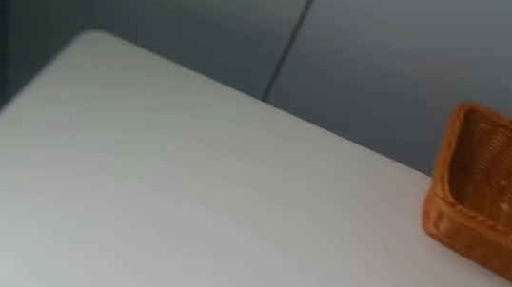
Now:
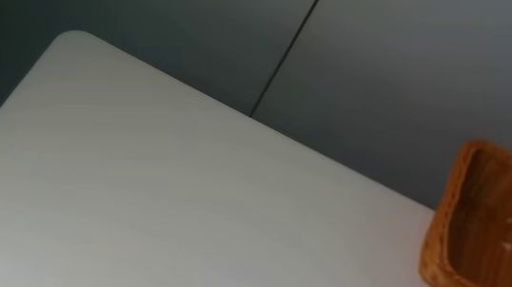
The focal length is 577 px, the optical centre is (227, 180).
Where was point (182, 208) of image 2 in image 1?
[220, 183]
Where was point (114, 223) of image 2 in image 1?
[159, 196]
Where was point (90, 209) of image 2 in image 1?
[136, 184]
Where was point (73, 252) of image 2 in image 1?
[124, 219]
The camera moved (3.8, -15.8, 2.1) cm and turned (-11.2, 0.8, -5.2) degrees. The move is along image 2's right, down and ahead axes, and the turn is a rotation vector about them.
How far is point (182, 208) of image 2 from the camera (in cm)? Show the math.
Match in image 1: (220, 183)
Lens distortion: small
With the camera's turn undone = (220, 183) rotated by (11.2, -0.8, 5.2) degrees = (217, 68)
Disparity in y = 68 - 208 = -140 px
Pixels from centre = 68 - 180 = -112 px
Depth = (focal length × move down - pixels from centre × move ahead) / disparity = (577 × (-15.8) - (-112) × 2.1) / (-140) = (-9116.6 - (-235.2)) / (-140) = -8881.4 / (-140) = 63.4 cm
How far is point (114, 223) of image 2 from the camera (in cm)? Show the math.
Match in image 1: (159, 196)
Lens distortion: small
With the camera's turn undone = (159, 196) rotated by (11.2, -0.8, 5.2) degrees = (154, 76)
Disparity in y = 76 - 223 = -147 px
Pixels from centre = 76 - 180 = -104 px
Depth = (focal length × move down - pixels from centre × move ahead) / disparity = (577 × (-15.8) - (-104) × 2.1) / (-147) = (-9116.6 - (-218.4)) / (-147) = -8898.2 / (-147) = 60.5 cm
